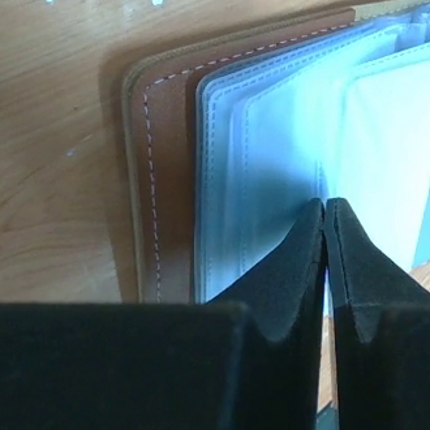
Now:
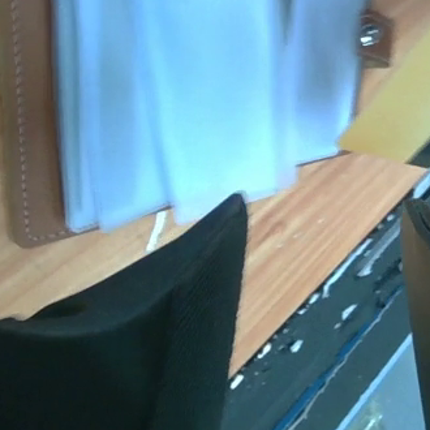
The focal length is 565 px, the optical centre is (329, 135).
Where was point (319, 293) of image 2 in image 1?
hidden
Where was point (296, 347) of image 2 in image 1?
hidden
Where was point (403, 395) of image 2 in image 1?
out of view
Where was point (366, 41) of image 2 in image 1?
out of view
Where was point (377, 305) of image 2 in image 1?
out of view
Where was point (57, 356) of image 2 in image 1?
on the gripper
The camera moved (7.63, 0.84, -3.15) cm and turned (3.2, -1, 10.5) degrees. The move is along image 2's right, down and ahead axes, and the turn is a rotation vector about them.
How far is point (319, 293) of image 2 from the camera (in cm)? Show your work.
Match in image 1: hidden, so can't triangulate
Estimated depth: about 31.0 cm
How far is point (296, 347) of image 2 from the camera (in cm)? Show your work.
Match in image 1: hidden, so can't triangulate
Estimated depth: about 30.7 cm
